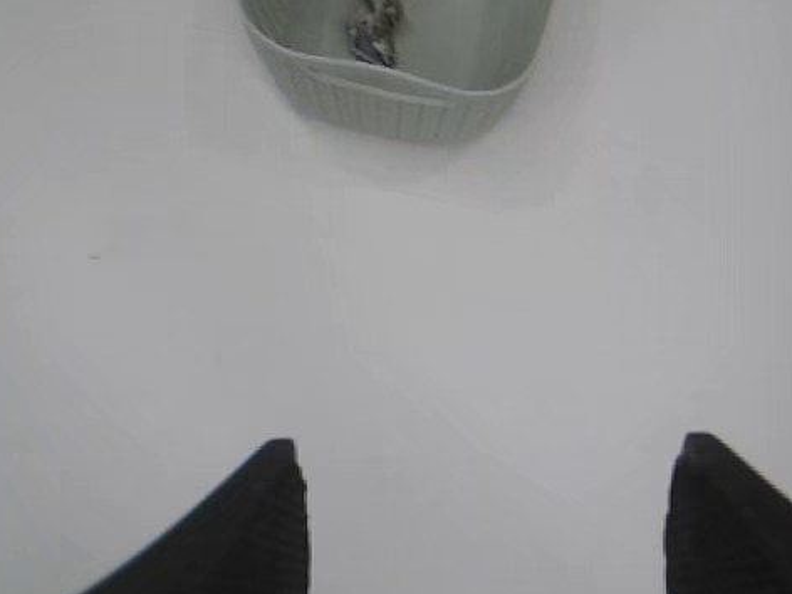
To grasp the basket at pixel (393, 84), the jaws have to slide left.
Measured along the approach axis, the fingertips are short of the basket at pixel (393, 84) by 30.0 centimetres.
